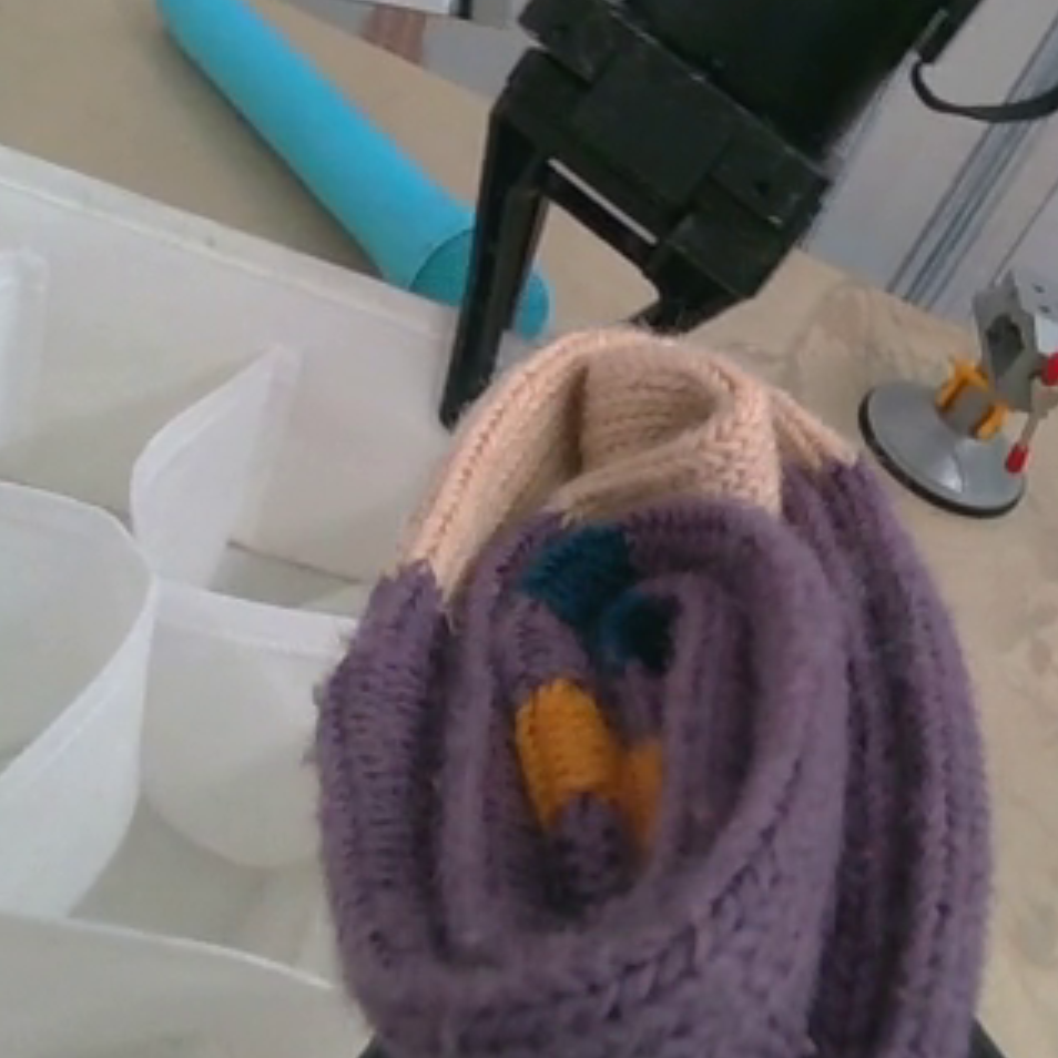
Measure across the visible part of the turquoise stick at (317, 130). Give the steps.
Physical size ~ 3.2 cm
Edges: (287, 164), (346, 101)
Size in pixels = sqrt((346 - 287)**2 + (164 - 101)**2) = 86 px
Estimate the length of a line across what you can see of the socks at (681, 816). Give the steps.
Physical size ~ 3.7 cm
Edges: (321, 816), (986, 816)
Size in pixels = 986 - 321 = 665 px
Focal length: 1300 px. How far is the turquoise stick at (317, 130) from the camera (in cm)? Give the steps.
Distance from the camera = focal length * physical size / size in pixels = 1300 * 3.2 / 86 = 48.4 cm
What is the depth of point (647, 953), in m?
0.062
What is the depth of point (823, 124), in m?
0.257
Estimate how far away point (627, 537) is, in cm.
9.1
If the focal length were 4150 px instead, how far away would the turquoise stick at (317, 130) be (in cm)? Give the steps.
Distance from the camera = focal length * physical size / size in pixels = 4150 * 3.2 / 86 = 154.4 cm
